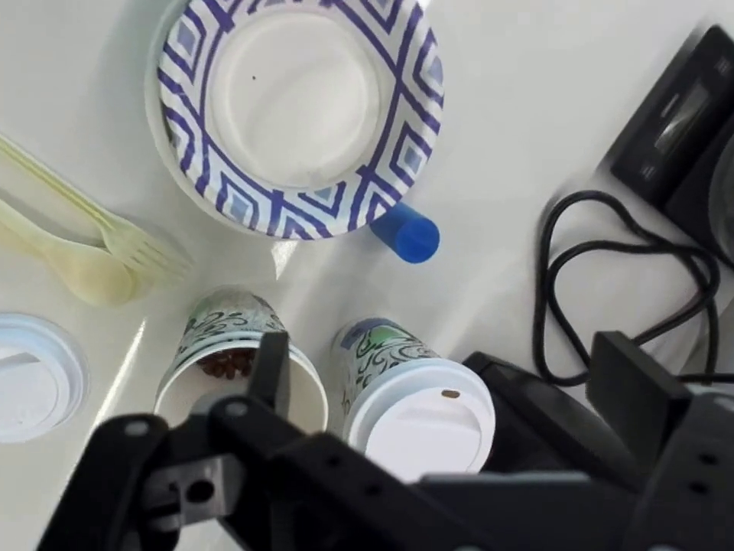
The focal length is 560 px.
Measured in 3D, the distance from the surface at (384, 264) to the surface at (263, 286) is 9.0 cm.
The additional distance from the camera to the surface at (469, 324), beyond the surface at (108, 246), is 11.2 cm.
Of the surface at (263, 286) and the surface at (16, 109), the camera is closer to the surface at (16, 109).
